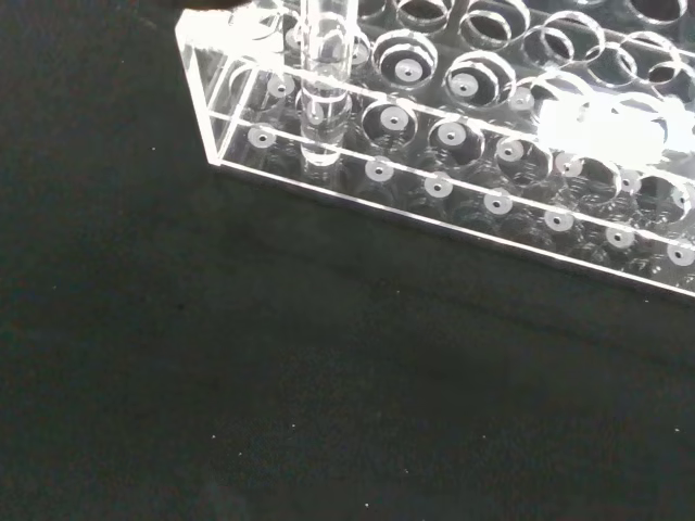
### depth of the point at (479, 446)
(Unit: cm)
22.8 cm.

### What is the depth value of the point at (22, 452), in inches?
8.5 in.

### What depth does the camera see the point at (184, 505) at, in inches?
8.4 in.

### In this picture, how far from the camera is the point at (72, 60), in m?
0.273 m.

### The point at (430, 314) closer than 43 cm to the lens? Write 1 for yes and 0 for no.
1

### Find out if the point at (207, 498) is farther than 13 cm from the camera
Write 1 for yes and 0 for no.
1

